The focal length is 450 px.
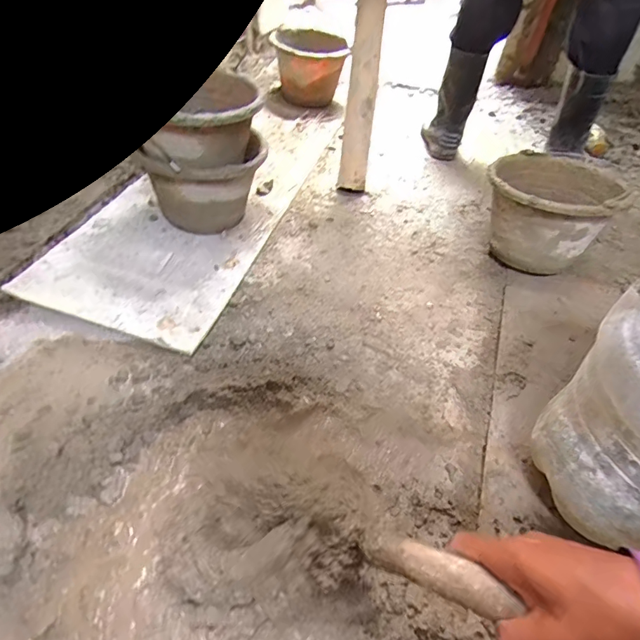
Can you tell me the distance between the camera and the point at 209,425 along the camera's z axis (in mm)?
534

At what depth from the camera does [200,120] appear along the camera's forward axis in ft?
2.205

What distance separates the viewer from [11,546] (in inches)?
17.19

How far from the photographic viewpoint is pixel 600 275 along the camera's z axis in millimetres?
835

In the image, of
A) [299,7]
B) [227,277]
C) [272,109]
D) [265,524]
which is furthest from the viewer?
[299,7]

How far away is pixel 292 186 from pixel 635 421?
81.3 cm

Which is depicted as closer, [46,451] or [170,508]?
[170,508]

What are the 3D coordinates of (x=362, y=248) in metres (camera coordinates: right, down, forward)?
(0.086, -0.144, 0.905)

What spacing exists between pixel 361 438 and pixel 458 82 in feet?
2.948

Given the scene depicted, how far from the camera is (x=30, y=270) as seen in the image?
28.97 inches

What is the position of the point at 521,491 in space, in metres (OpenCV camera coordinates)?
(0.255, 0.217, 0.569)

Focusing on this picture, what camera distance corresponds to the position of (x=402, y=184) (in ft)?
3.538

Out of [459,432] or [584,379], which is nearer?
[584,379]

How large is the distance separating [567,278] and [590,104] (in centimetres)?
54.0

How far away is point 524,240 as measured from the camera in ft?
2.633

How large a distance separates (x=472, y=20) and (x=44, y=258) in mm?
1021

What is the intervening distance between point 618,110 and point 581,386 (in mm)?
1200

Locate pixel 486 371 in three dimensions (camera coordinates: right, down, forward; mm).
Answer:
(260, 81, 701)

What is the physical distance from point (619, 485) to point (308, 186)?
32.26 inches

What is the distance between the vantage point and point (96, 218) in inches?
33.44

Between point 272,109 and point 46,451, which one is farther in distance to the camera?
point 272,109

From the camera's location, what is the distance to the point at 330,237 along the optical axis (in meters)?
0.922

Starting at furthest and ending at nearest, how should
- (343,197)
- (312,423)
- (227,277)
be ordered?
(343,197), (227,277), (312,423)
